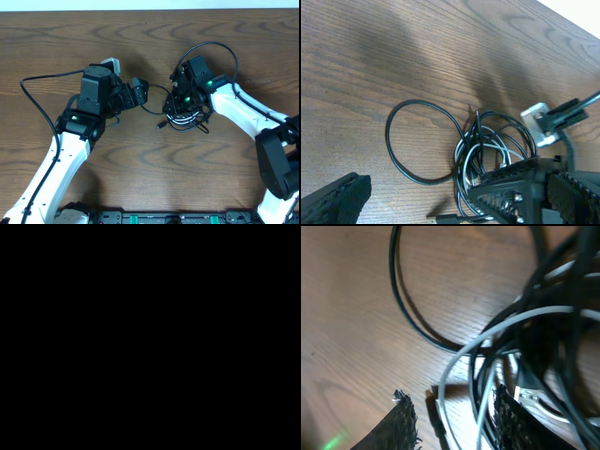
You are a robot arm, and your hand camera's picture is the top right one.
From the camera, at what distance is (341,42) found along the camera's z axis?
9.99 inches

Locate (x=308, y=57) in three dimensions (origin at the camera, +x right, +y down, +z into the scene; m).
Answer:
(-0.160, -0.061, 0.234)

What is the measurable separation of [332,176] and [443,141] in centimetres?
13.9

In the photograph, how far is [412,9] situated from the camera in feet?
1.030

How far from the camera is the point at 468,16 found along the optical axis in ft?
1.215

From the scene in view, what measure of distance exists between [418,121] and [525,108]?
223mm

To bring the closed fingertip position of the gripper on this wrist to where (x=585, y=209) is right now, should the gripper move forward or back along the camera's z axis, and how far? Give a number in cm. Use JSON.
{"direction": "back", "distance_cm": 2.4}

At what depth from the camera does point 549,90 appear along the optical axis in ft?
1.459

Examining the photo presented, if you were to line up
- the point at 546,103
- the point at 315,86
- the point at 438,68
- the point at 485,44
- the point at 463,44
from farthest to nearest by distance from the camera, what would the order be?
the point at 546,103, the point at 485,44, the point at 463,44, the point at 438,68, the point at 315,86

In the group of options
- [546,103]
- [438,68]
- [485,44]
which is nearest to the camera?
[438,68]

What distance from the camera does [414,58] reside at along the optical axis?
298mm

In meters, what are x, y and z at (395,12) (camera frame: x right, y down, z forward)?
(-0.080, -0.145, 0.299)

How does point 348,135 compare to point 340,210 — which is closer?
point 340,210

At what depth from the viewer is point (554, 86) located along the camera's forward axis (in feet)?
1.503

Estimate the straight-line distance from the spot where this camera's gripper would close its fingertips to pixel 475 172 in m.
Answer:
0.211

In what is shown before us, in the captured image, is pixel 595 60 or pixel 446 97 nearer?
pixel 446 97

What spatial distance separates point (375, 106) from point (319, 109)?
2.29 inches

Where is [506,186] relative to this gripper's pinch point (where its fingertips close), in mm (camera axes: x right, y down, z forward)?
(49, 36, 90)

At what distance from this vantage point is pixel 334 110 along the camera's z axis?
0.235 metres

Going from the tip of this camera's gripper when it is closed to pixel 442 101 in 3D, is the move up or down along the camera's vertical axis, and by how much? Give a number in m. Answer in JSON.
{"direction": "up", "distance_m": 0.050}

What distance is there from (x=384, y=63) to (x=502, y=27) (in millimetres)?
261

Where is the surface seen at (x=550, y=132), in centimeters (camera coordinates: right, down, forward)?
(9.1, 1.9, 18.0)

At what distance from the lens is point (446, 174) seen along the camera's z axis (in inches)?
11.19

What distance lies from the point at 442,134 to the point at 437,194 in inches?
3.24

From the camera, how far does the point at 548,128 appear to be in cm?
18.0

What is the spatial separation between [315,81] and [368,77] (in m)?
0.056

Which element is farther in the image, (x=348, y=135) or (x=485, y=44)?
(x=485, y=44)
